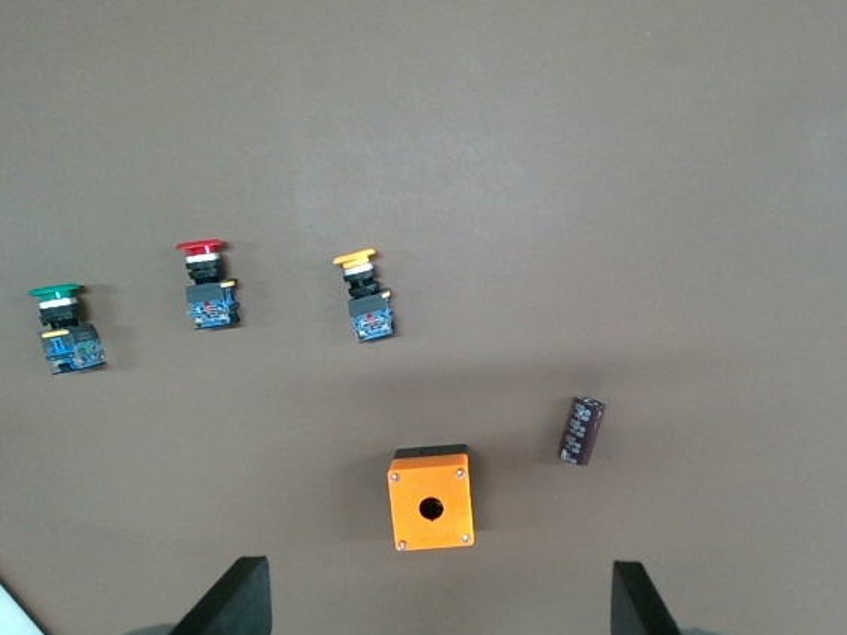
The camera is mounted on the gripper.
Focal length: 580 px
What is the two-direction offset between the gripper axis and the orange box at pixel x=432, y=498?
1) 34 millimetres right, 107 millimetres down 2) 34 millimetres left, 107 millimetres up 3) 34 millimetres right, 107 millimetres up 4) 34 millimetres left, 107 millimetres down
4)
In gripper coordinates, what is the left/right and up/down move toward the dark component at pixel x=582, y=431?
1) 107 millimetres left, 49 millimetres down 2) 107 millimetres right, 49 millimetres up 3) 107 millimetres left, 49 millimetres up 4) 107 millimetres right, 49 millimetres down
4)
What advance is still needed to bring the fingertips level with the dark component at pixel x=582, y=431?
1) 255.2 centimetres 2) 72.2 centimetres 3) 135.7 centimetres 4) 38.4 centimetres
4)
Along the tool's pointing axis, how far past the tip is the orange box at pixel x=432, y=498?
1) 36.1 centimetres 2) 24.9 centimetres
1)
